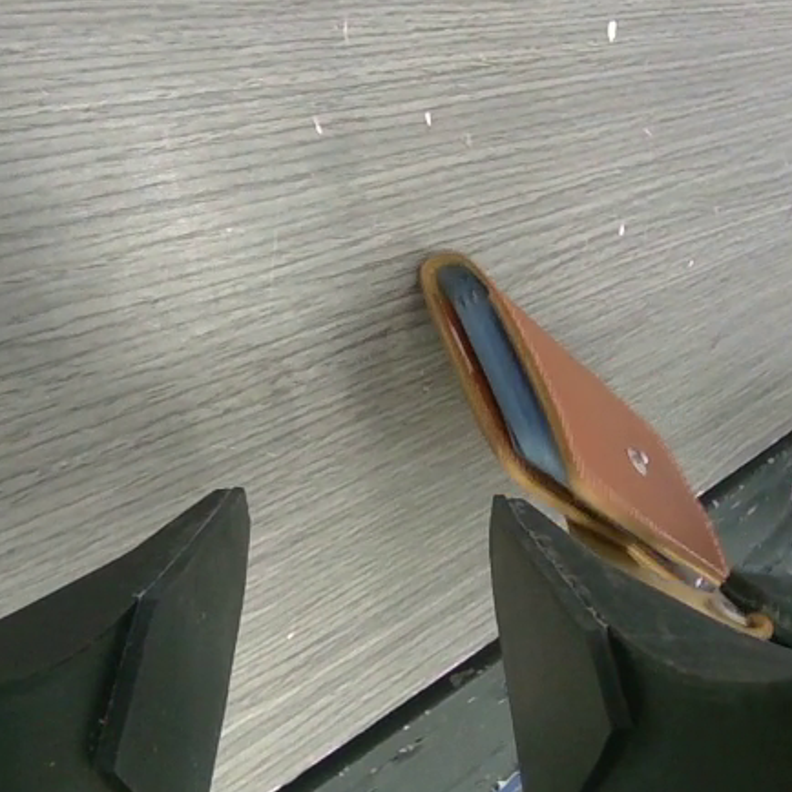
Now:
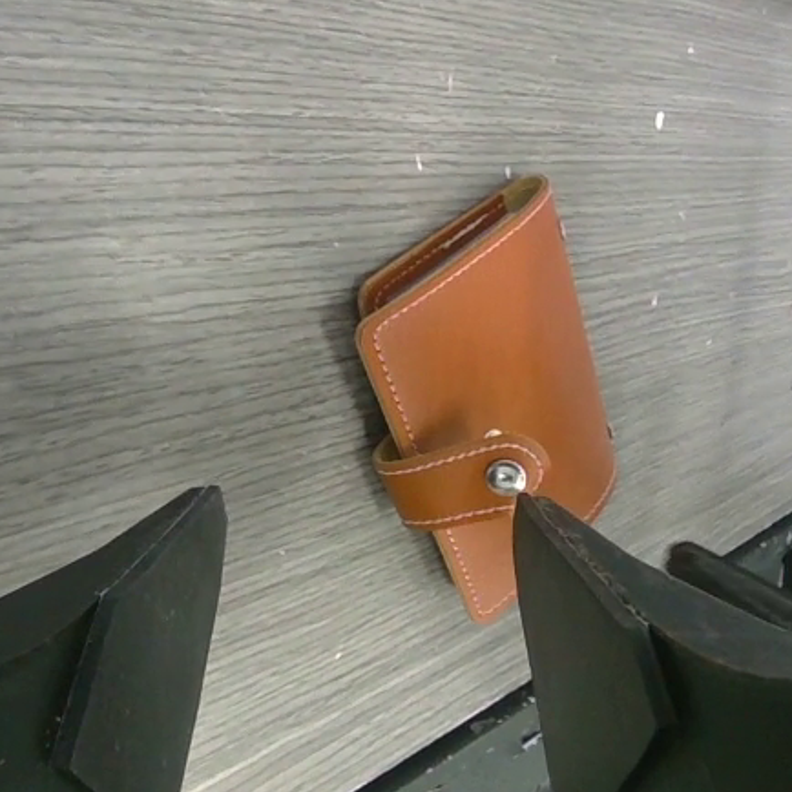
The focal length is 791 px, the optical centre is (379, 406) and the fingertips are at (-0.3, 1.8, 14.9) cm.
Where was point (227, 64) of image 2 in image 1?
[69, 55]
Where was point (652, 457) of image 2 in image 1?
[632, 392]
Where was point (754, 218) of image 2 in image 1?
[739, 120]
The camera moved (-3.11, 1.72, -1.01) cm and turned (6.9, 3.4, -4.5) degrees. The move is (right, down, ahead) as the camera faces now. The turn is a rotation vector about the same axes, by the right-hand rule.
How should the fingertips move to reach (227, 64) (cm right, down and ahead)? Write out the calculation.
In image 1: (69, 55)
Lens distortion: small
With the camera's turn undone = (69, 55) rotated by (-6.9, -3.4, 4.5) degrees = (54, 133)
Shift in x = 54 − 227 = -173 px
Pixels from centre = 54 − 379 = -325 px
Depth = (focal length × move right − pixels from centre × move ahead) / shift = (791 × (-3.11) − (-325) × (-1.01)) / (-173) = (-2460.01 − 328.25) / (-173) = -2788.26 / (-173) = 16.1 cm
Right of the camera = (x − centre x) × depth / focal length = (227 − 379) × 16.1 / 791 = -3.1 cm
Down from the camera = (y − centre y) × depth / focal length = (64 − 406) × 16.1 / 791 = -7.0 cm
From the fingertips = (right, down, depth) − fingertips = (-3.1, -7.0, 16.1) − (-0.3, 1.8, 14.9) = (-2.8, -8.8, 1.2) cm
Between the fingers? no
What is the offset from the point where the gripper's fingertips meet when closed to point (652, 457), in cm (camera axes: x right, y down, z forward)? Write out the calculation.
In image 1: (632, 392)
Lens distortion: small
With the camera's turn undone = (632, 392) rotated by (-6.9, -3.4, 4.5) degrees = (579, 505)
Shift in x = 579 − 652 = -73 px
Pixels from centre = 579 − 379 = 200 px
Depth = (focal length × move right − pixels from centre × move ahead) / shift = (791 × (-3.11) − 200 × (-1.01)) / (-73) = (-2460.01 − (-202)) / (-73) = -2258.01 / (-73) = 30.9 cm
Right of the camera = (x − centre x) × depth / focal length = (652 − 379) × 30.9 / 791 = 10.7 cm
Down from the camera = (y − centre y) × depth / focal length = (457 − 406) × 30.9 / 791 = 2.0 cm
From the fingertips = (right, down, depth) − fingertips = (10.7, 2.0, 30.9) − (-0.3, 1.8, 14.9) = (11.0, 0.2, 16.0) cm
Between the fingers? no
